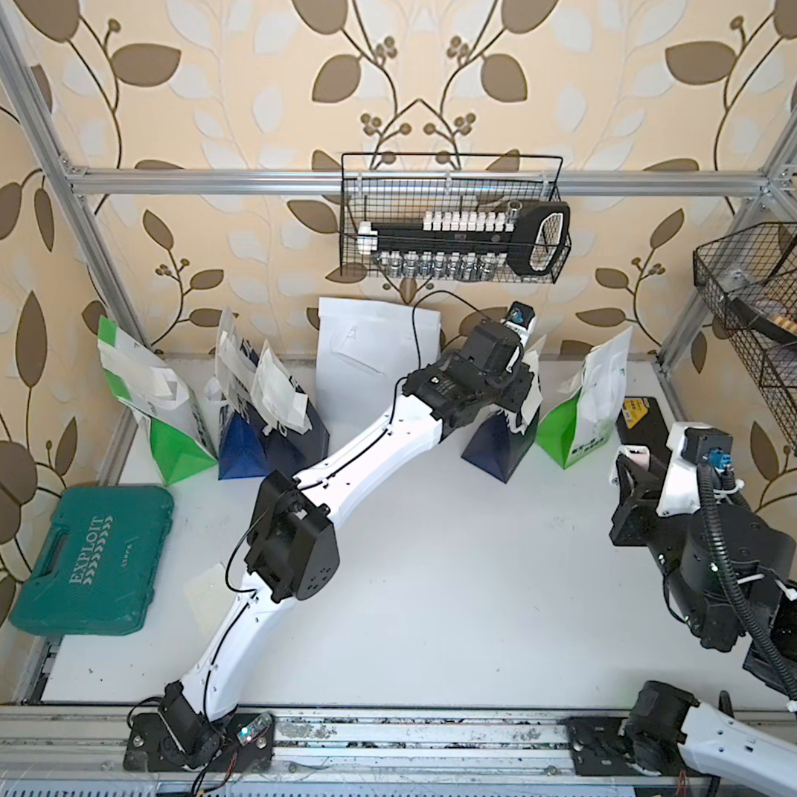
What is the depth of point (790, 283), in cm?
85.7
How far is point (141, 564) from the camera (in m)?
0.879
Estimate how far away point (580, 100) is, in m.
0.847
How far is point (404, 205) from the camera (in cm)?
95.1
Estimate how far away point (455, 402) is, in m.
0.639
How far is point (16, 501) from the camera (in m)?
0.844
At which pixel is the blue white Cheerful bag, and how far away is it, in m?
(243, 452), 1.008 m
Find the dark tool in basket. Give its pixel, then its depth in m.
(773, 318), 0.761 m
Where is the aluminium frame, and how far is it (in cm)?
(766, 190), 92.6 cm
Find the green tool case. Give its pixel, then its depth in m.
(97, 568), 0.872 m
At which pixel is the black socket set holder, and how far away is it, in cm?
(530, 237), 84.7 cm
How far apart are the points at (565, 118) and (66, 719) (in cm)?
117.7
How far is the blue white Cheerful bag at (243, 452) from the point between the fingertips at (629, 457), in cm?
65.5
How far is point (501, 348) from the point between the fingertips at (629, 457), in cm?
19.3
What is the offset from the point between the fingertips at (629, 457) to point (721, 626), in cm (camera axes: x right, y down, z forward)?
0.0, 12.8, -16.4
